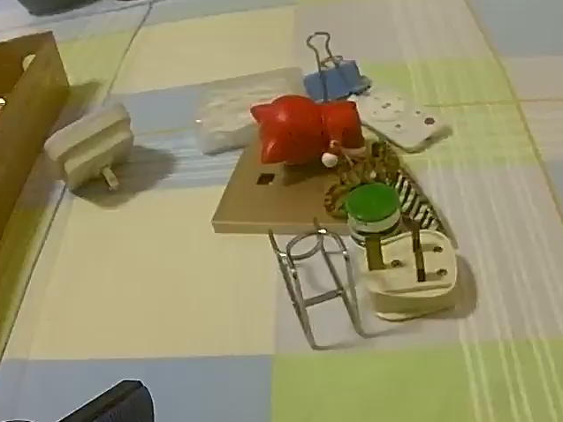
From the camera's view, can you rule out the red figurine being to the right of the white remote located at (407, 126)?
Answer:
yes
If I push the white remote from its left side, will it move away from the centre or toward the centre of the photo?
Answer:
away from the centre
